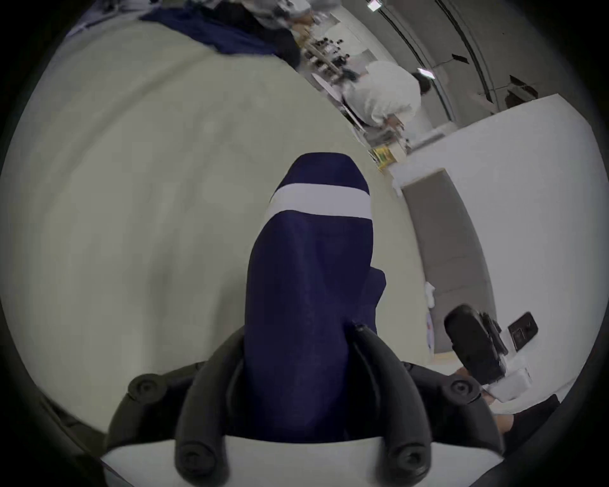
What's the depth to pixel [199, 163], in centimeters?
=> Close to 17.6 centimeters.
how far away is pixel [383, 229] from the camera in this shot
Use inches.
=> It's 21.3 inches away.
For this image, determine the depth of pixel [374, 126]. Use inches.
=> Estimated at 43.8 inches.
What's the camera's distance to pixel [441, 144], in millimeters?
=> 1142 millimeters.
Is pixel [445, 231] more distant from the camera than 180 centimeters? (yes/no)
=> No
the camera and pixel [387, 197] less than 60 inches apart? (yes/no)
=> Yes
